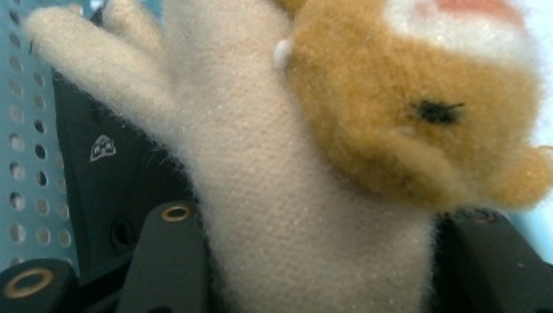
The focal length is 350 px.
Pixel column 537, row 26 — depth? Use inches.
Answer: Looks like 9.2 inches.
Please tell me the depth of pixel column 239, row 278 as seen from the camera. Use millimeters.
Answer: Somewhere near 66 millimeters.
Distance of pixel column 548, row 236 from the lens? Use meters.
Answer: Maybe 0.191 meters.
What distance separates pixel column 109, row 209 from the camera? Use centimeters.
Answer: It's roughly 17.1 centimeters from the lens.
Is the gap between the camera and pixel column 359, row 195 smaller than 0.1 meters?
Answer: Yep
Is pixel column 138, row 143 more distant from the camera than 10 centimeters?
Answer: Yep
